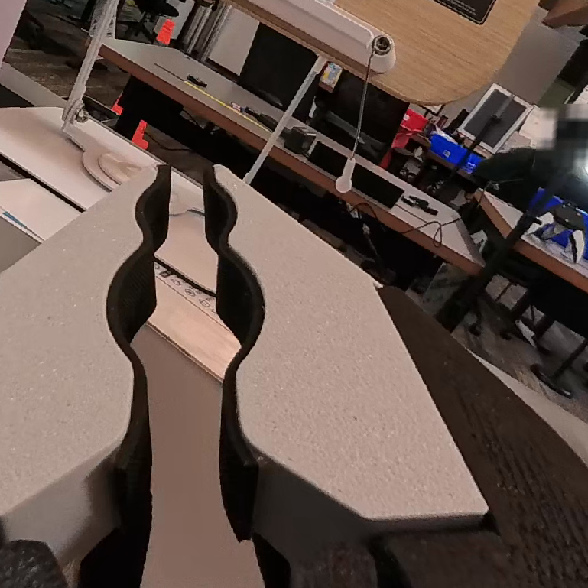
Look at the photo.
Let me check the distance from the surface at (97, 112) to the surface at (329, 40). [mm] 1995 mm
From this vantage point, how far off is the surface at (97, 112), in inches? 83.9 in
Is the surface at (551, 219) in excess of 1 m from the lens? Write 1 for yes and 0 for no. 1
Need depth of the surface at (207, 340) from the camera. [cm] 31.6 cm
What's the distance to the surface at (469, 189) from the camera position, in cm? 388.0 cm
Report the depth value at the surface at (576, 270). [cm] 156.8 cm
